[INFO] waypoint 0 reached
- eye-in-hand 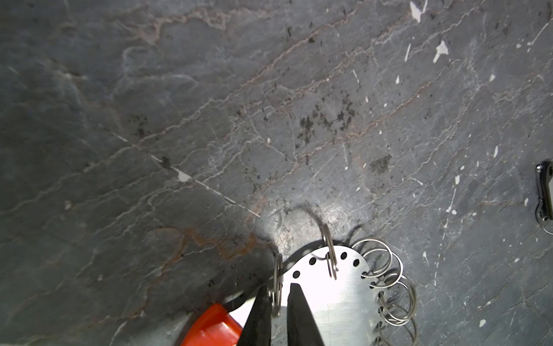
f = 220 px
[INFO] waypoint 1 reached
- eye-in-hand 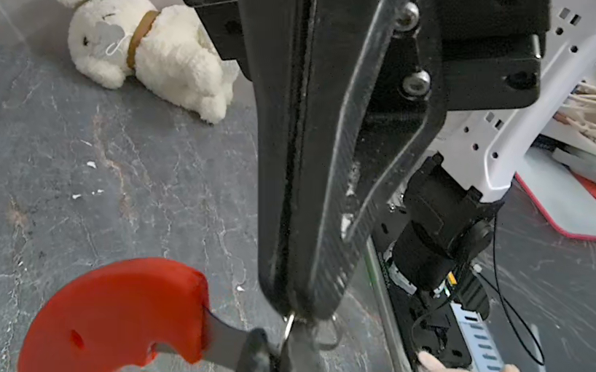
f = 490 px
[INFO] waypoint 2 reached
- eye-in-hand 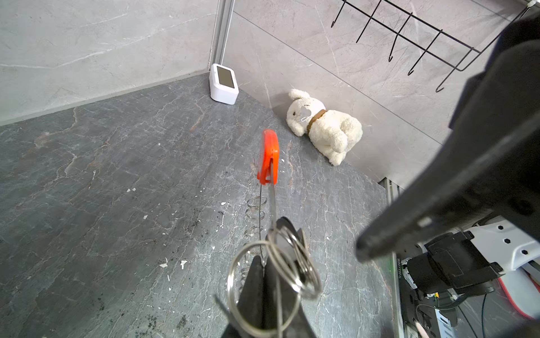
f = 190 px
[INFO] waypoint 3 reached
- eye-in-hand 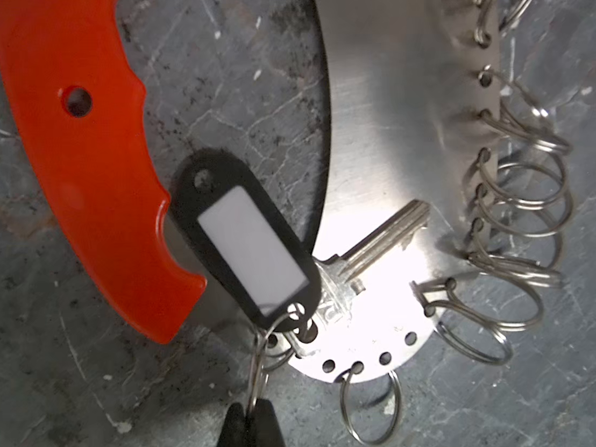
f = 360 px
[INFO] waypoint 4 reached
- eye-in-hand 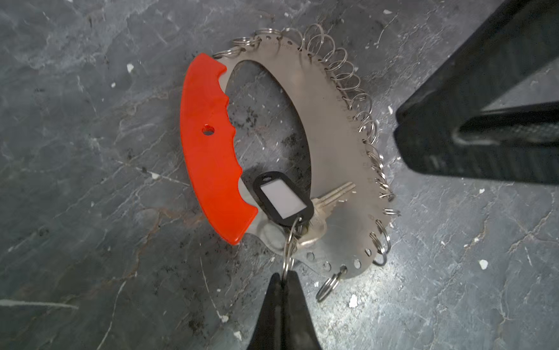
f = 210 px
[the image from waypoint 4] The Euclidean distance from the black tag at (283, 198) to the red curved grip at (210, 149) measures 0.057 m.
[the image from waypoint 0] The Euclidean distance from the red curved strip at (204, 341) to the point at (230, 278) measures 0.024 m.
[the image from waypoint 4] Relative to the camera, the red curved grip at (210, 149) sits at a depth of 0.144 m.
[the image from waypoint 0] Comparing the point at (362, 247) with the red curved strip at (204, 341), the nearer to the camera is the red curved strip at (204, 341).
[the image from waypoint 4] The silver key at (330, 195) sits 0.155 m from the camera.
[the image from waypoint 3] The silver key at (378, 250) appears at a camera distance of 0.109 m.
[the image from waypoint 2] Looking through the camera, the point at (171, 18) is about 0.483 m away.
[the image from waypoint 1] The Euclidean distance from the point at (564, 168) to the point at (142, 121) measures 0.748 m.
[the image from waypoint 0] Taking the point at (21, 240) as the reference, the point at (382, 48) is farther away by 0.028 m.
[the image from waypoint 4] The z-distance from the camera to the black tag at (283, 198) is 0.141 m.
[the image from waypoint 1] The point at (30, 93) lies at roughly 0.579 m from the camera.
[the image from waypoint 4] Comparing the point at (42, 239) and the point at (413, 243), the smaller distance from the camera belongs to the point at (42, 239).
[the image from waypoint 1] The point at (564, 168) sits 0.920 m from the camera.
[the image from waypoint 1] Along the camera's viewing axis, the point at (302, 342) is 0.094 m out.
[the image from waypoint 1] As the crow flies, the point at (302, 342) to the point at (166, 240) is 0.438 m.
